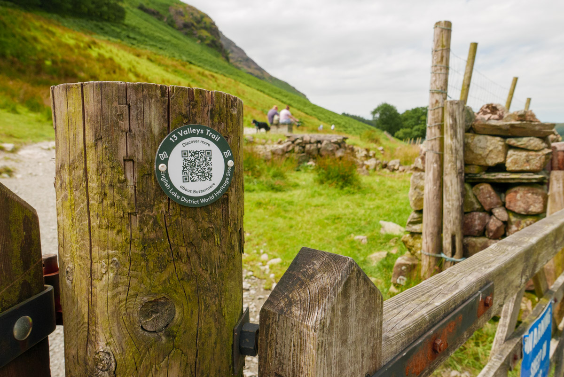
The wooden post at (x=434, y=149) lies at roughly 221 cm from the camera.
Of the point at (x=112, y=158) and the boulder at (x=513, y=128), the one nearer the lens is the point at (x=112, y=158).
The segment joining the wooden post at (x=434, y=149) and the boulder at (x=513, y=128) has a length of 47 cm.
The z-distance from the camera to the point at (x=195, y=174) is 59 cm.
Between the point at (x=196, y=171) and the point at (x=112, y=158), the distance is 12 cm.
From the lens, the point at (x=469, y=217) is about 235 cm away.
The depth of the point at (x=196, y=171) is 59 cm.
